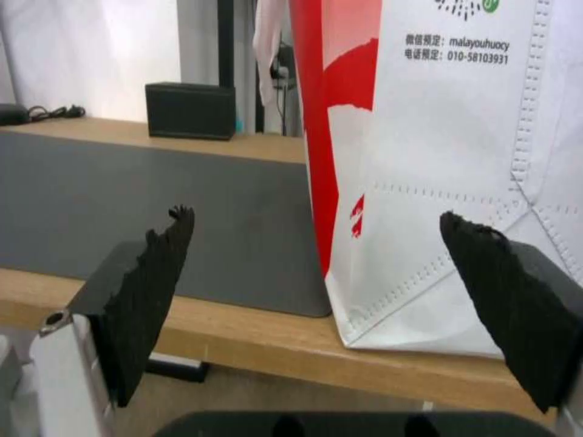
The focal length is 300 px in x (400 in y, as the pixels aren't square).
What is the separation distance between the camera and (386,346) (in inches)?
7.68

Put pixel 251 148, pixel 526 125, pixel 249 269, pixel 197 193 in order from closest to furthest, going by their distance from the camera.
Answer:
pixel 526 125, pixel 249 269, pixel 197 193, pixel 251 148

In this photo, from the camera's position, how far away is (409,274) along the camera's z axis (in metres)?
0.19

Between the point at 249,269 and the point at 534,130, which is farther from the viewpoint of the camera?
the point at 249,269

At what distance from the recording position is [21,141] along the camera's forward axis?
0.61m

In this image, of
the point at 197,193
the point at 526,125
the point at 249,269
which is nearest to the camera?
the point at 526,125

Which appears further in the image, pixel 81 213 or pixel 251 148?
pixel 251 148

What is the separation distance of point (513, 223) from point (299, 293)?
15.7 cm

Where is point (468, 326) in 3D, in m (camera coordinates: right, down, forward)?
(0.112, 0.052, 0.186)

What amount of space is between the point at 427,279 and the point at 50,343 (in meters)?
0.19

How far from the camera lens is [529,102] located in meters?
0.17

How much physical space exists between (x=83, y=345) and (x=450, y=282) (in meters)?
0.19

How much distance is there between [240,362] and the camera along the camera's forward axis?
8.50 inches

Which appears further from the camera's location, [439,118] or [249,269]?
[249,269]

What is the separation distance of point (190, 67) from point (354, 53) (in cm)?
83.8

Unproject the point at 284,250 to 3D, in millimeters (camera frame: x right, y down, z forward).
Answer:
(-9, 26, 310)

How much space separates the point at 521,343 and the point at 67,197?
49.8 cm

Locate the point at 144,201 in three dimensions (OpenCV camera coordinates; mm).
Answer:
(-208, -17, 408)

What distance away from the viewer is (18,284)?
0.848ft

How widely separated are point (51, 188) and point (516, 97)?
55.1cm

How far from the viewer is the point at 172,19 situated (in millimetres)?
806

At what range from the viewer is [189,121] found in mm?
727

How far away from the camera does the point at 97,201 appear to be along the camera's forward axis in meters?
0.40
